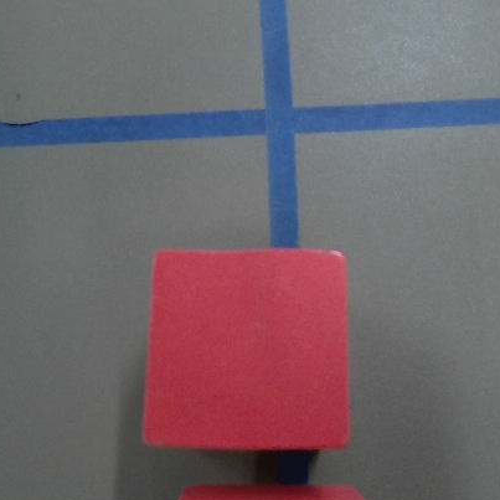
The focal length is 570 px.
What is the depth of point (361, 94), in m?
0.21
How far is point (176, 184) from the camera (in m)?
0.21
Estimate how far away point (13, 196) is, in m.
0.21
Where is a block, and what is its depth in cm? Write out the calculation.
Pixel: (247, 354)
Endpoints: (149, 349), (348, 349)
Size in pixels = 348 - 149 = 199 px
Physical size ≈ 5.0 cm
Depth = focal length * physical size / size in pixels = 570 * 5.0 / 199 = 14.3 cm
